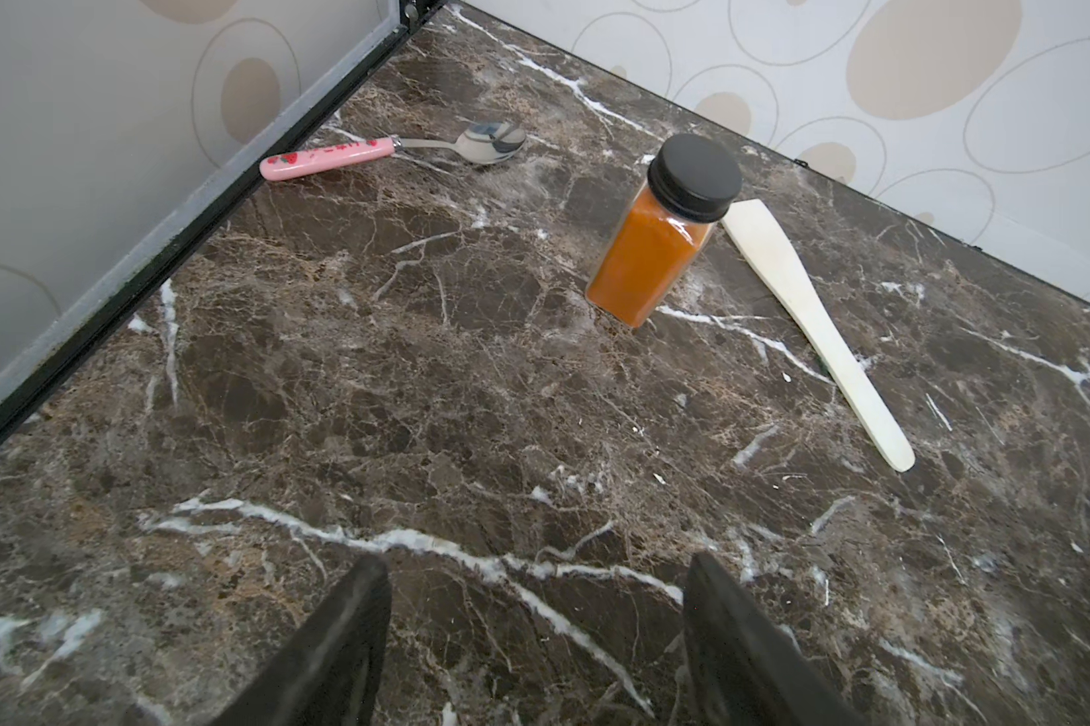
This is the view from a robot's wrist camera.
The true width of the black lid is 4.0 centimetres.
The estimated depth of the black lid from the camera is 20.6 centimetres.
